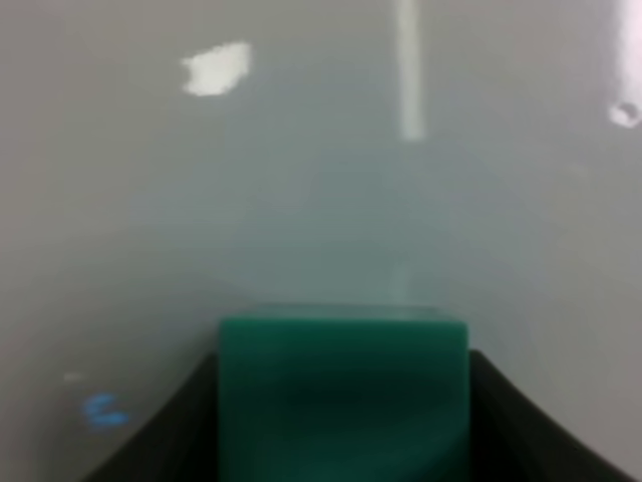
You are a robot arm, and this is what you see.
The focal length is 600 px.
Give me the depth of pixel (597,247). Answer in a sentence.
=> The camera is 13.3 cm from pixel (597,247).
Work out how far pixel (396,114) is from the camera's viewpoint. Tell me briefly.
=> 12.8 cm from the camera.
What distance separates pixel (184,269) from pixel (147,213)? Answer in a sentence.
=> The distance is about 1.4 cm.
Any idea how far pixel (396,114) is from pixel (171,269)? Answer in a sentence.
=> The distance is about 5.8 cm.
At what distance from the camera does pixel (310,230) appear? Answer in a sentence.
=> I'd estimate 12.9 cm.
